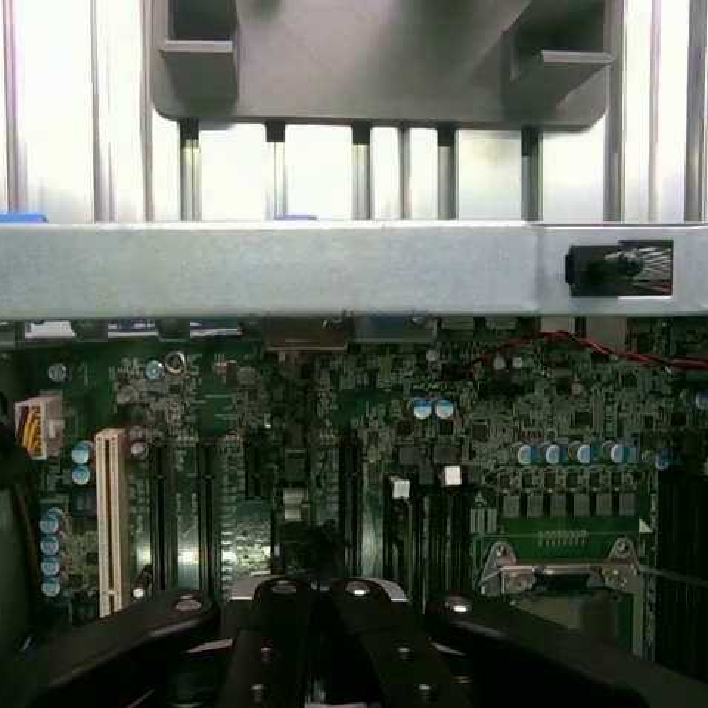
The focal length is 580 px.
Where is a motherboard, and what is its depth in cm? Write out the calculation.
Pixel: (488, 456)
Edges: (39, 482), (659, 487)
Size in pixels = sqrt((659 - 39)^2 + (487 - 482)^2) = 620 px
Actual size: about 27.4 cm
Depth = focal length * actual size / size in pixels = 580 * 27.4 / 620 = 25.6 cm
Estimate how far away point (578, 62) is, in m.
0.23
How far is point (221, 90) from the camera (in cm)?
25.3
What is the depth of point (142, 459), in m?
0.25
